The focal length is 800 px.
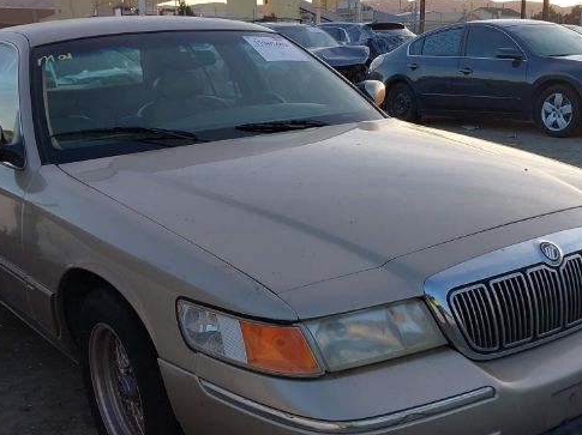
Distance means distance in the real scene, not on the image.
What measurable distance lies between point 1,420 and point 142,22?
77.4 inches

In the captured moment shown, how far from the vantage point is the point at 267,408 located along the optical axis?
207 cm

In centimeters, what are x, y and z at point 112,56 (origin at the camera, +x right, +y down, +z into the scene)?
(-79, -71, 357)

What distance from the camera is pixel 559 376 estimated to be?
2.26 metres

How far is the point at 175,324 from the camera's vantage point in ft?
7.61

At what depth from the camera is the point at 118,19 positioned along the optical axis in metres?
3.98

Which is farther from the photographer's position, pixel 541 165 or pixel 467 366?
pixel 541 165

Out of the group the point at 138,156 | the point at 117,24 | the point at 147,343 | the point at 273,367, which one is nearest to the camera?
the point at 273,367

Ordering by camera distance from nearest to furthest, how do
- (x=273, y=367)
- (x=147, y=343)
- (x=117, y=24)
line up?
(x=273, y=367)
(x=147, y=343)
(x=117, y=24)

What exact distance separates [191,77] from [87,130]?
59cm

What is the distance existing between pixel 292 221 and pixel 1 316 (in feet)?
9.54

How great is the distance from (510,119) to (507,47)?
3.21ft

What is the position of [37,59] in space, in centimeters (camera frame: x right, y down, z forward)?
(-111, -69, 353)

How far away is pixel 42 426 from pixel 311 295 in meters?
1.82

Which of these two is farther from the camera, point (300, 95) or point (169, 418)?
point (300, 95)

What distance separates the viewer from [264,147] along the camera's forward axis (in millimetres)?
3231

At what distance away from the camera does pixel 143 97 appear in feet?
11.5

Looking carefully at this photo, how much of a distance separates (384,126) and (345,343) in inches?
72.6

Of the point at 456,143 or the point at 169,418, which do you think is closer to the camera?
the point at 169,418

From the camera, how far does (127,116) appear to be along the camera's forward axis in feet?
11.2

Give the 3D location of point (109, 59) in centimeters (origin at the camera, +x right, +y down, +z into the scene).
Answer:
(-81, -70, 357)

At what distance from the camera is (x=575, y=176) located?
3.11 m

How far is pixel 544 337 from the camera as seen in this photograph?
2366mm
